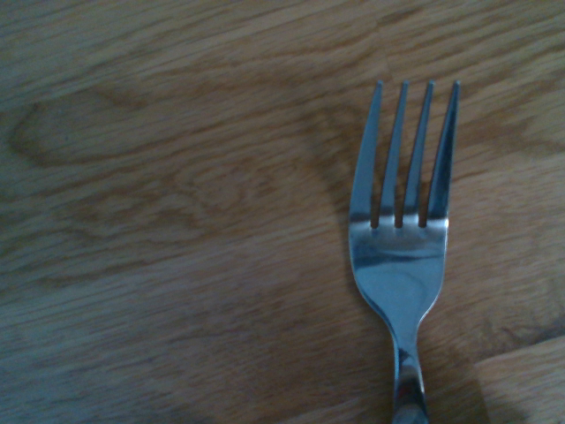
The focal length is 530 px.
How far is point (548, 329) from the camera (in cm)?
15.3
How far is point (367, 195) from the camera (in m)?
0.15
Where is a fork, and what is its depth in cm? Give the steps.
Position in the image: (402, 256)
Endpoints: (349, 246), (446, 254)
Size in the image = √((446 - 349)² + (254 - 246)²) = 97 px
Real size ≈ 2.7 cm
Distance = focal length · real size / size in the image = 530 · 2.7 / 97 = 14.8 cm
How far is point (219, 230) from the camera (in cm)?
15.0
